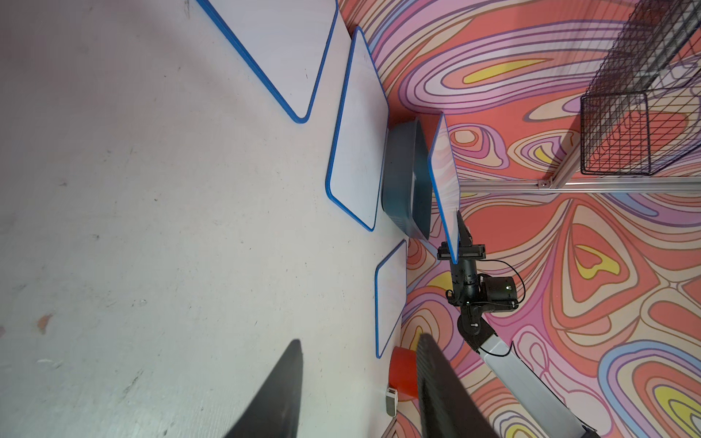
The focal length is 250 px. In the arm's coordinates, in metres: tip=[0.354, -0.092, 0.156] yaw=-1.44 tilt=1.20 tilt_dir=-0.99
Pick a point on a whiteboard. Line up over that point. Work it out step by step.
Whiteboard: pixel (354, 174)
Where the gripper would land: (144, 298)
Gap right in the picture ≈ 0.311 m
Gap up in the picture ≈ 0.101 m
Picture right, in the arm's axes = (cos(yaw), sin(yaw)) = (cos(-1.44), sin(-1.44)) = (0.130, -0.991)
Picture up, in the arm's axes = (-sin(yaw), cos(yaw)) = (0.991, 0.130)
Move = gap right × picture right + gap up × picture up = 0.311 × (0.130, -0.991) + 0.101 × (0.991, 0.130) = (0.141, -0.295) m
Target = tip + move = (0.354, -0.092) + (0.141, -0.295) = (0.495, -0.387) m
Distance to move = √(0.141² + (-0.295)²) = 0.327 m
Already lined up (within 0.02 m)? 0.327 ≥ 0.02, so no
